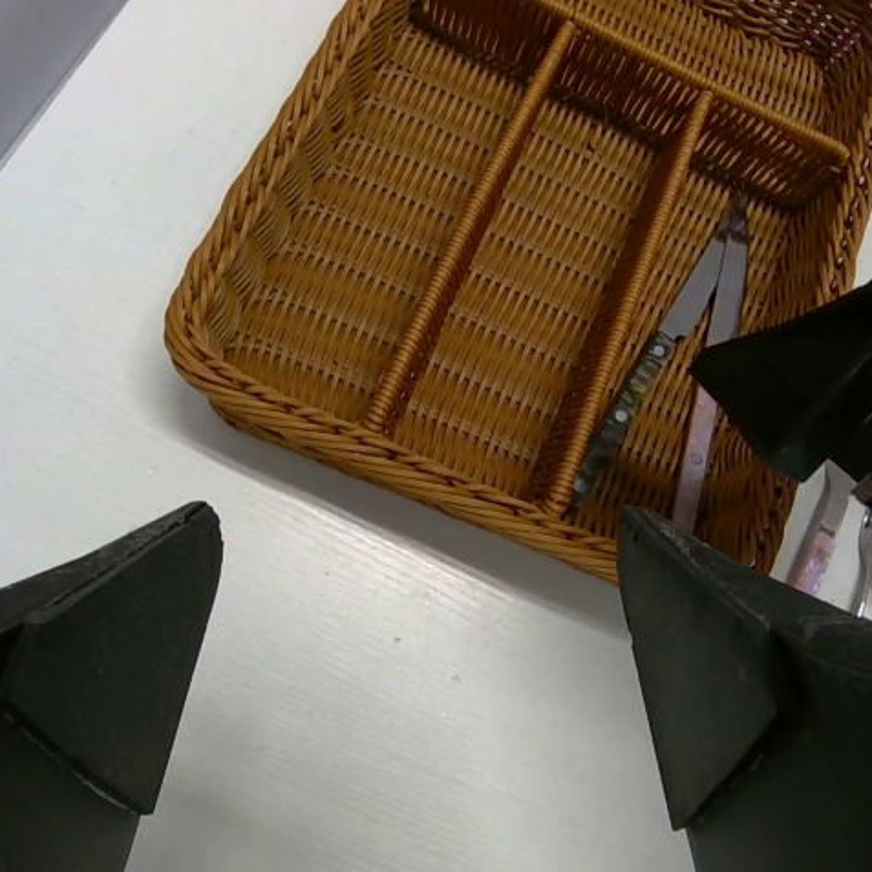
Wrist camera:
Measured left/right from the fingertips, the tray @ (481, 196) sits 2.3 cm right.
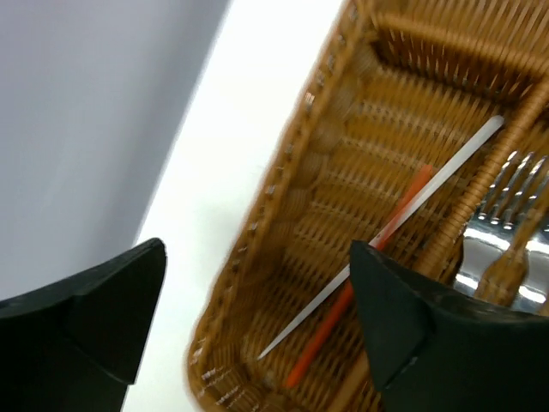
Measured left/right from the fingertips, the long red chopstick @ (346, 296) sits 6.1 cm right.
